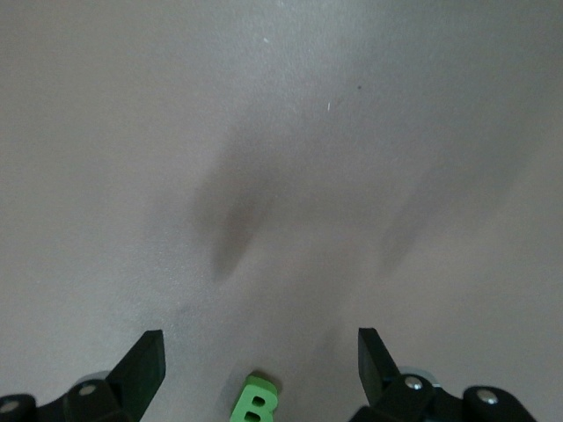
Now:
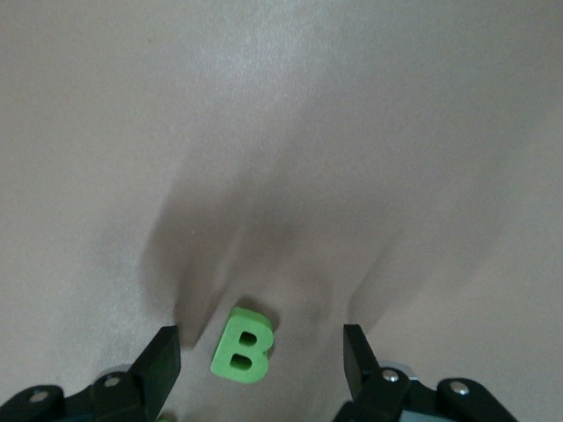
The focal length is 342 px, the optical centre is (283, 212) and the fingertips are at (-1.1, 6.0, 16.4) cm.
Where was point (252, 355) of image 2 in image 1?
[261, 413]
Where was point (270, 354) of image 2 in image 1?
[274, 412]
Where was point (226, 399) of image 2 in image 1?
out of view
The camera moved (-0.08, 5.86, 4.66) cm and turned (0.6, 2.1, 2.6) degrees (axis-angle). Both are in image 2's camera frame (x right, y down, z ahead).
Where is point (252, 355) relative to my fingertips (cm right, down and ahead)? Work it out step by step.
Match in image 1: (261, 413)
Lens distortion: small
Corrected for the turn = (261, 413) rotated by (-0.6, -2.1, -2.6) degrees = (258, 419)
Disparity in y = 419 − 355 = 64 px
Pixels from centre = 419 − 212 = 207 px
Depth = (focal length × move down − pixels from centre × move ahead) ÷ disparity = (342 × 5.86 − 207 × 4.66) ÷ 64 = (2004.12 − 964.62) ÷ 64 = 1039.5 ÷ 64 = 16.2 cm
Right of the camera = (x − centre x) × depth ÷ focal length = (252 − 283) × 16.2 ÷ 342 = -1.5 cm
Down from the camera = (y − centre y) × depth ÷ focal length = (355 − 212) × 16.2 ÷ 342 = 6.8 cm
Offset = (right, down, depth) − fingertips = (-1.5, 6.8, 16.2) − (-1.1, 6.0, 16.4) = (-0.4, 0.8, -0.2) cm
Would the fingertips close on that exact spot? yes
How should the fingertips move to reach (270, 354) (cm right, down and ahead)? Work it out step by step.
Match in image 1: (274, 412)
Lens distortion: small
Corrected for the turn = (274, 412) rotated by (-0.6, -2.1, -2.6) degrees = (271, 418)
Disparity in y = 418 − 354 = 64 px
Pixels from centre = 418 − 212 = 206 px
Depth = (focal length × move down − pixels from centre × move ahead) ÷ disparity = (342 × 5.86 − 206 × 4.66) ÷ 64 = (2004.12 − 959.96) ÷ 64 = 1044.16 ÷ 64 = 16.3 cm
Right of the camera = (x − centre x) × depth ÷ focal length = (270 − 283) × 16.3 ÷ 342 = -0.6 cm
Down from the camera = (y − centre y) × depth ÷ focal length = (354 − 212) × 16.3 ÷ 342 = 6.8 cm
Offset = (right, down, depth) − fingertips = (-0.6, 6.8, 16.3) − (-1.1, 6.0, 16.4) = (0.5, 0.8, -0.1) cm
Would the fingertips close on that exact spot? yes
